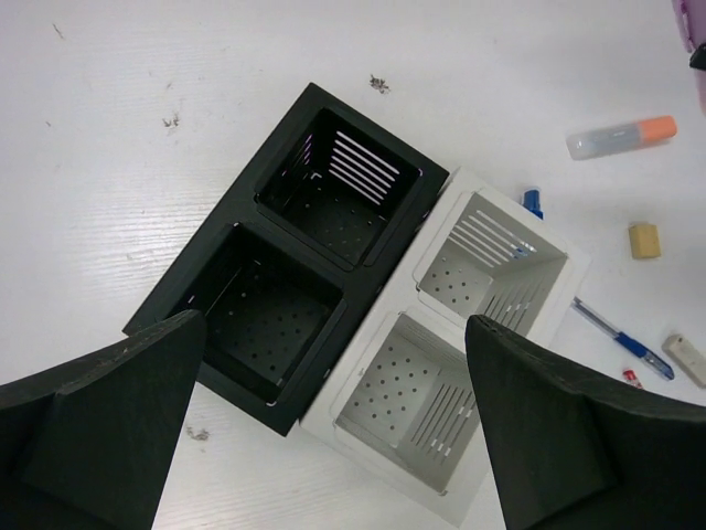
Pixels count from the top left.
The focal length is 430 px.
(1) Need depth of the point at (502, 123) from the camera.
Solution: 0.431 meters
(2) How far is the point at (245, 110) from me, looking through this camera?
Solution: 0.397 meters
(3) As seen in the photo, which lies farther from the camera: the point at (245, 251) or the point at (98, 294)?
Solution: the point at (98, 294)
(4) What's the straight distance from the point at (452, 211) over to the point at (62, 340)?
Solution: 0.317 meters
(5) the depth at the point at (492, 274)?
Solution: 0.366 meters
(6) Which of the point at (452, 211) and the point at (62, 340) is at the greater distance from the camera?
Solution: the point at (62, 340)
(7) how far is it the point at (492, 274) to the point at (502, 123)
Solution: 0.168 meters
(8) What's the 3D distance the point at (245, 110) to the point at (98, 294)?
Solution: 0.205 meters
